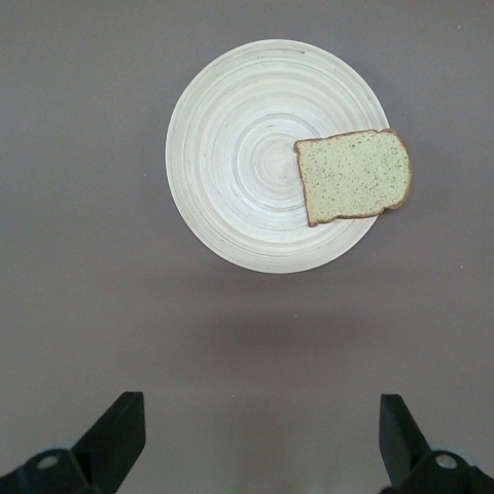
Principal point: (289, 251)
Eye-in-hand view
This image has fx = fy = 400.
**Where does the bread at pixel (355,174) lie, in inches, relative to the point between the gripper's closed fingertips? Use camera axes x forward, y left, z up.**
[13.7, -3.8, 6.3]

